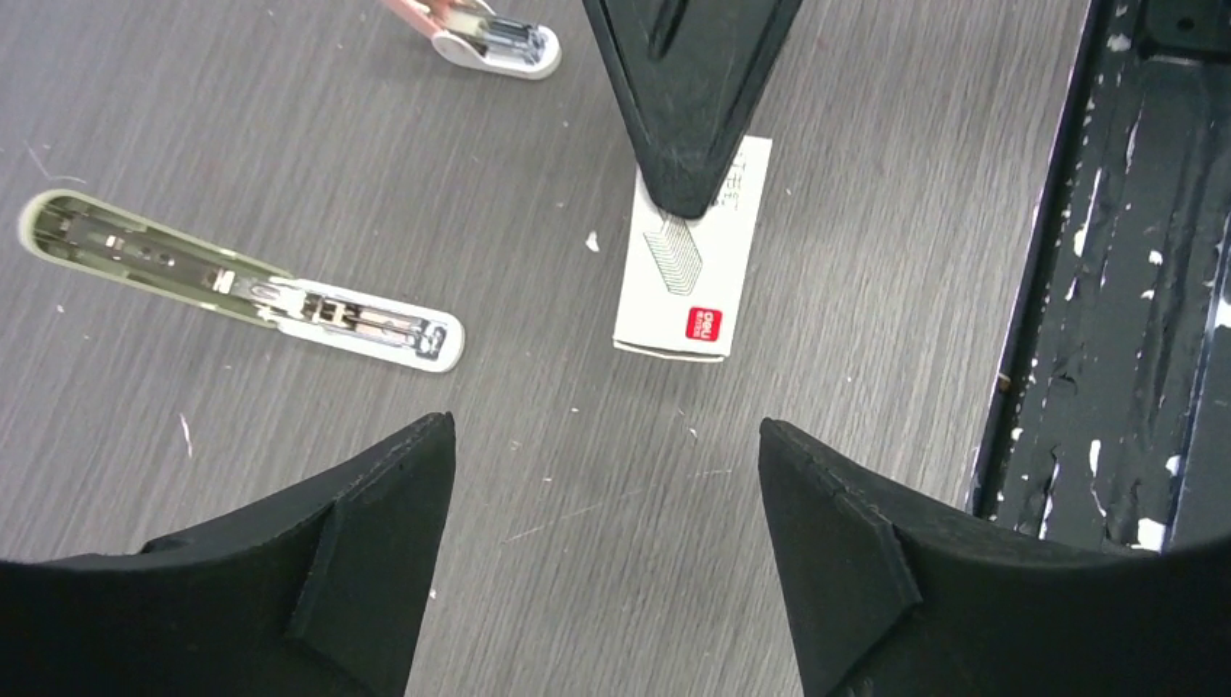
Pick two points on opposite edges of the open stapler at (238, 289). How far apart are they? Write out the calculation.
Actual size ≈ 2.9 cm
Opposite edges: (230, 316), (249, 257)
Size in the image = √((249 − 230)² + (316 − 257)²) = 62 px
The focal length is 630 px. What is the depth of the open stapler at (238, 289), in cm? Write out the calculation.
Depth = focal length × actual size / size in the image = 630 × 2.9 / 62 = 29.5 cm
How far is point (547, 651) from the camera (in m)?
0.277
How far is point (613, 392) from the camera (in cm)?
29.4
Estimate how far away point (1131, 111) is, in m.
0.275
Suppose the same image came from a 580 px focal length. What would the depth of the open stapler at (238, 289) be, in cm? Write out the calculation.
Depth = focal length × actual size / size in the image = 580 × 2.9 / 62 = 27.1 cm
